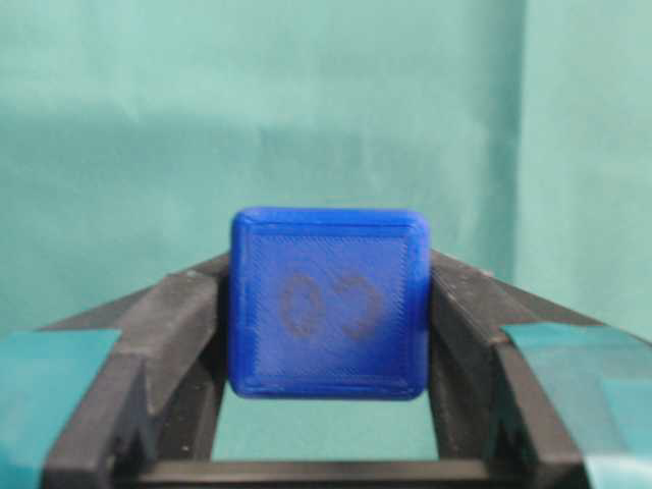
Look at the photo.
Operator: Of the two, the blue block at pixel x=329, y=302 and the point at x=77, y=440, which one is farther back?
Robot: the blue block at pixel x=329, y=302
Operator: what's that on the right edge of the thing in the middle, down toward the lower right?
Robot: a dark gripper finger
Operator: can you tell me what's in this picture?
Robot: a blue block with faint markings on its face sits between two dark gripper fingers, over a wrinkled teal cloth-like surface.
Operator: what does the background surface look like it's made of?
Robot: it looks like some kind of thin fabric or sheet with soft creases.
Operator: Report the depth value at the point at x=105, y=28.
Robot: 27.3cm
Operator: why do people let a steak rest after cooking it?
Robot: resting helps the meat hold onto its juices when you cut it.
